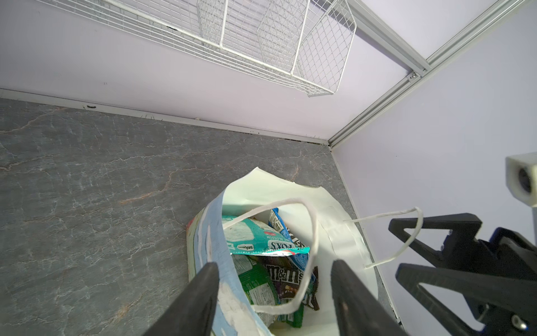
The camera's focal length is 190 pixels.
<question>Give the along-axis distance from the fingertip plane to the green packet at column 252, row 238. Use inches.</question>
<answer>4.9 in</answer>
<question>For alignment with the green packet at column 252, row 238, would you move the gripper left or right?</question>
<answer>Left</answer>
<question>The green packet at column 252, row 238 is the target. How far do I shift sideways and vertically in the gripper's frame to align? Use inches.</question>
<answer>1.0 in left, 4.3 in down</answer>
